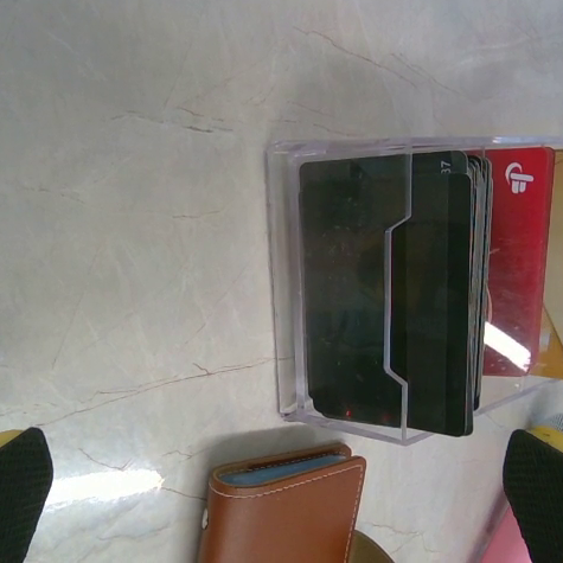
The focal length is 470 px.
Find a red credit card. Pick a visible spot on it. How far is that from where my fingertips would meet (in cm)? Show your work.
Where the fingertips would meet: pixel (276, 456), depth ≈ 9.3 cm
Red credit card: pixel (523, 171), depth ≈ 16.2 cm
Ahead = object depth − fingertip depth = 16.2 − 9.3 = 6.9 cm
Right of the fingertips ≈ 8.7 cm
Down from the fingertips ≈ -7.3 cm
Distance = √(ahead² + right² + down²) = √(6.9² + 8.7² + (-7.3)²) = 13.3 cm
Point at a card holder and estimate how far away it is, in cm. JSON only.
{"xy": [277, 509], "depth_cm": 16.5}
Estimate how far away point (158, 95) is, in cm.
13.4
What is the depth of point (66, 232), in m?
0.124
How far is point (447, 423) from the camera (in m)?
0.154
